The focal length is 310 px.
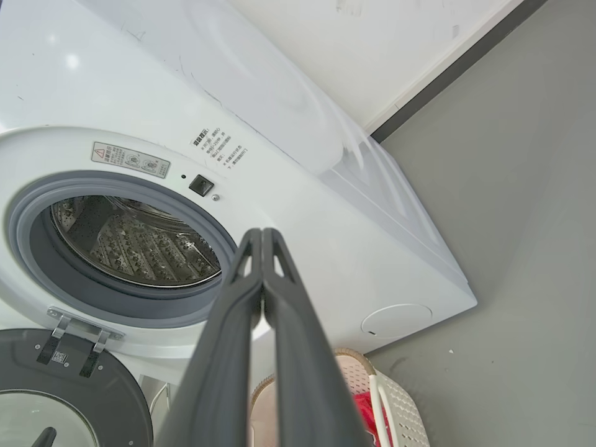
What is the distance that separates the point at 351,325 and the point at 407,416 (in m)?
0.147

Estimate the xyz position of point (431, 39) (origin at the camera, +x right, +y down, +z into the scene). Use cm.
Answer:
(32.8, -45.7, 78.9)

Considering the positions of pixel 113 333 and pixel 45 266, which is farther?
pixel 113 333

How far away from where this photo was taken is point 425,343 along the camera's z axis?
572mm

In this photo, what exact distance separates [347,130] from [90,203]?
605 millimetres

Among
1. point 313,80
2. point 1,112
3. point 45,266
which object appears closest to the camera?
point 1,112

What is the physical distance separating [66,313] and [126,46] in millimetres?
495

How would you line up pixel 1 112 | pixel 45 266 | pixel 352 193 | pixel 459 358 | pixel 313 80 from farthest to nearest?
pixel 313 80 → pixel 459 358 → pixel 45 266 → pixel 352 193 → pixel 1 112

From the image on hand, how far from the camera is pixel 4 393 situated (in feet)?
1.367

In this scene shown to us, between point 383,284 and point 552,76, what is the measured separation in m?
0.576

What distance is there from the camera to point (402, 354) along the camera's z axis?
1.941 feet

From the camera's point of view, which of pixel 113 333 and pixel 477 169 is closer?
pixel 113 333

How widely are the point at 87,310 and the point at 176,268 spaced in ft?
0.946

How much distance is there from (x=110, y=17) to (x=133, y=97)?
0.060m

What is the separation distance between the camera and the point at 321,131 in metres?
0.470

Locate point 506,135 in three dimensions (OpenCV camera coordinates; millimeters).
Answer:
(420, -181, 667)

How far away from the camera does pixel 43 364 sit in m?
0.457

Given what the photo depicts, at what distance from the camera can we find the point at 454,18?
76.2cm

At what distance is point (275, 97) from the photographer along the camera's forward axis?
398mm

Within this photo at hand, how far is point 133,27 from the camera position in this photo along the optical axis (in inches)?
9.02

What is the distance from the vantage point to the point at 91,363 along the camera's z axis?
50.4 cm

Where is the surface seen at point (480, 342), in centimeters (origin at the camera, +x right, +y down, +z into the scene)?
(28.4, 18.6, 51.4)

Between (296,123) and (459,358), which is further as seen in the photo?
(459,358)
